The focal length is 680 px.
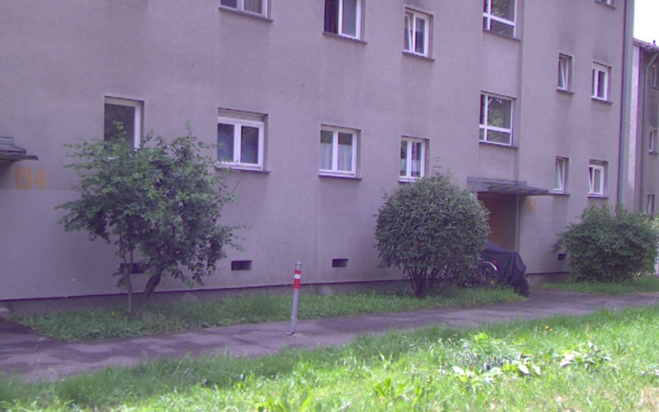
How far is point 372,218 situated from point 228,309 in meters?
5.69

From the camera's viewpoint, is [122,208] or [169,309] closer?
[122,208]

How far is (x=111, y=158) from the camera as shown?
34.1 feet

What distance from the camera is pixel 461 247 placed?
42.9 feet

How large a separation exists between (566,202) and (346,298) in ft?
34.2

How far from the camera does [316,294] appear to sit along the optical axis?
40.7 feet

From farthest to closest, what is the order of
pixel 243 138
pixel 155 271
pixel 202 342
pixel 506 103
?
pixel 506 103, pixel 243 138, pixel 155 271, pixel 202 342

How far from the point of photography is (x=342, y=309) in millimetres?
10900

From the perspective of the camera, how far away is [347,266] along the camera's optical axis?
14.4 metres

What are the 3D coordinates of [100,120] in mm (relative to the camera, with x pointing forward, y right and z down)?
(12789, -4427, -1597)

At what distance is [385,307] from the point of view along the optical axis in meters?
11.6

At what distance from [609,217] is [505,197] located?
8.13 ft

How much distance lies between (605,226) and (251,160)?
10.1 m

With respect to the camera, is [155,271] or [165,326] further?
[155,271]

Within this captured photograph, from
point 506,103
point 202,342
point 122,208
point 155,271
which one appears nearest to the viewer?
point 202,342

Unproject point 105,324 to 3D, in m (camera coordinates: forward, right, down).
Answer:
(8.18, -2.79, 1.42)

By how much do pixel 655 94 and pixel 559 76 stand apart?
47.6 ft

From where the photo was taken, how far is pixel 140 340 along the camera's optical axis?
25.3 ft

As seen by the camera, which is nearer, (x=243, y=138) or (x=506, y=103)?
(x=243, y=138)

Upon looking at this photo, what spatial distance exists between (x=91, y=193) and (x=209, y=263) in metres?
1.94

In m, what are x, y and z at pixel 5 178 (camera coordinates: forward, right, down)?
(9.52, -4.76, -0.41)

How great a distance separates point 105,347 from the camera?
7.18 m

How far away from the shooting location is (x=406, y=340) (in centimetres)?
741
